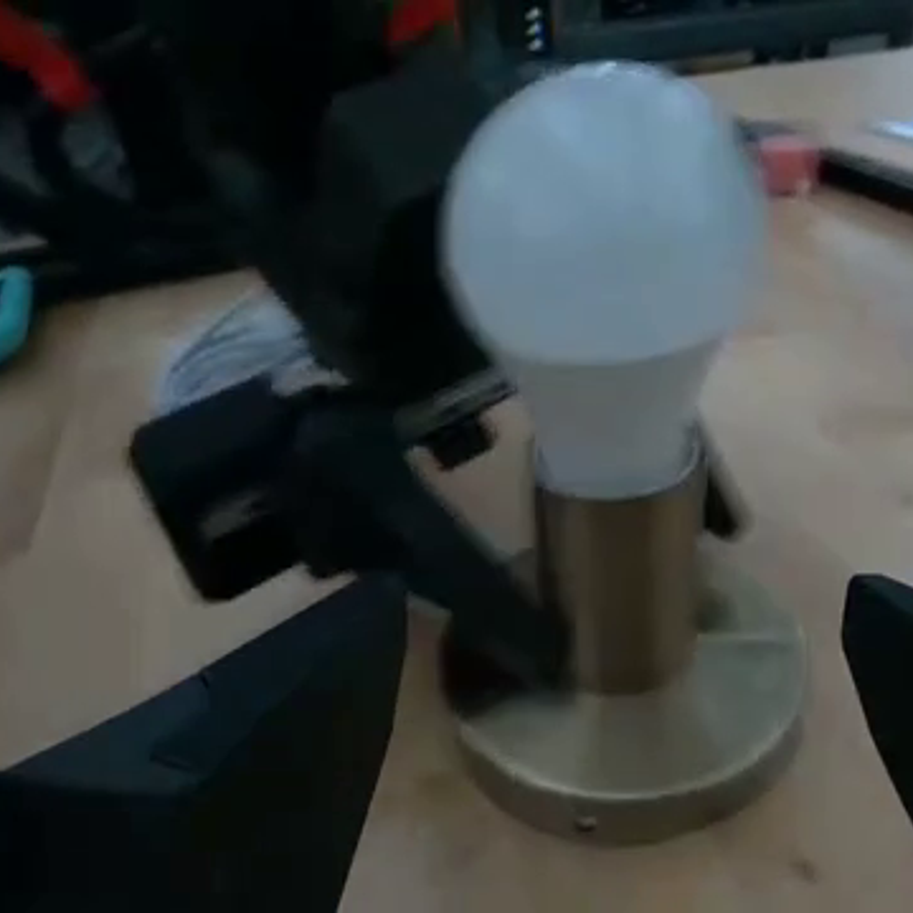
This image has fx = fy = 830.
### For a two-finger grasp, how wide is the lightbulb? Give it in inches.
2.2 inches

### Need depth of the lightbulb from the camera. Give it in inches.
5.5 inches

